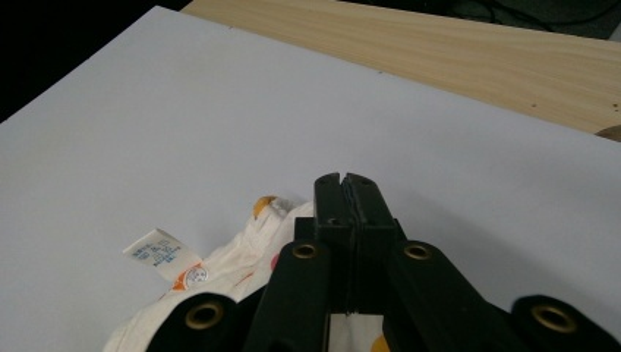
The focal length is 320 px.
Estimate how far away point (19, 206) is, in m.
0.282
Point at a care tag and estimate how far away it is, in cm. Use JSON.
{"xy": [163, 255], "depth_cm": 14.9}
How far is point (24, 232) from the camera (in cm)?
25.7
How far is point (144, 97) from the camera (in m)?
0.319
